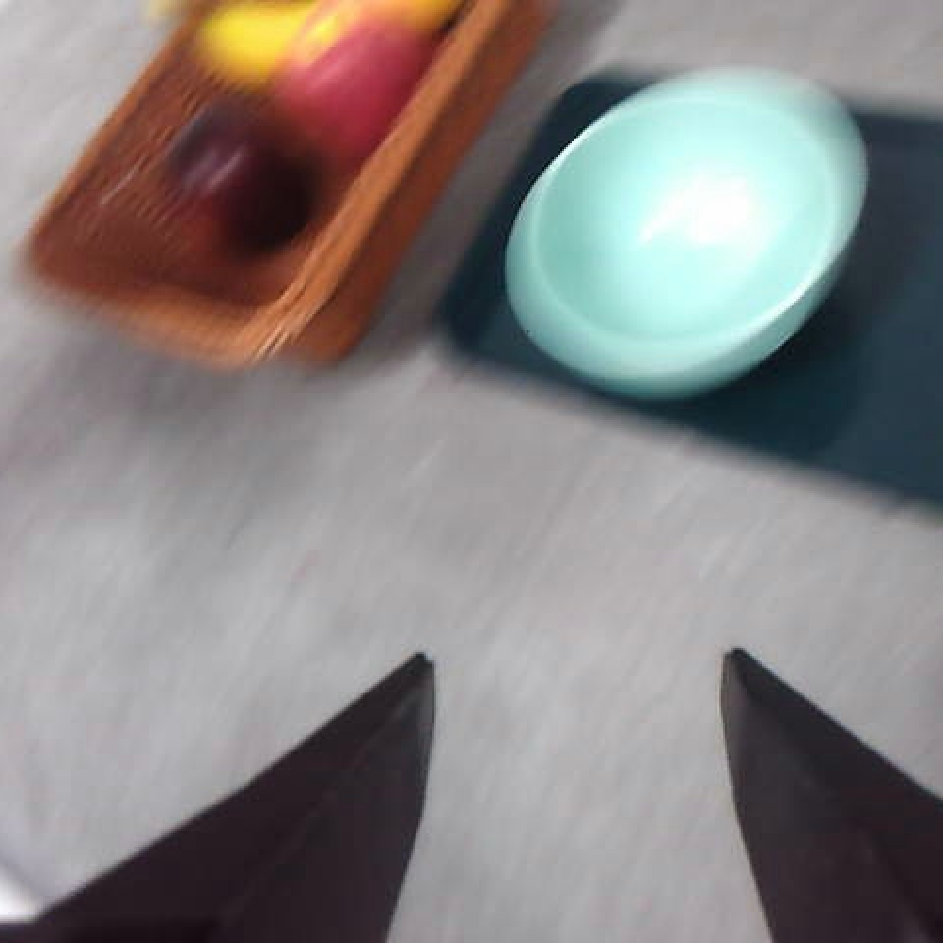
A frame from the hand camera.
- Relative position in the image: is the basket located at (107, 244) right or left of the dark tray located at (940, 384)?
A: left B: right
- A: left
- I need the image direction: is the dark tray located at (940, 384) up or down from the bowl located at (682, 236) in this shot?
A: down B: up
- A: down
- Looking at the picture, would you say the bowl located at (682, 236) is left or right of the dark tray located at (940, 384)?
A: right B: left
- B: left
